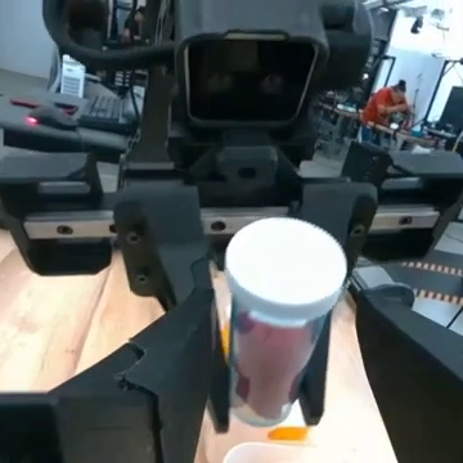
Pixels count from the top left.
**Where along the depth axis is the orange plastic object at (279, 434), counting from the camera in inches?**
The camera is 13 in from the orange plastic object at (279, 434).

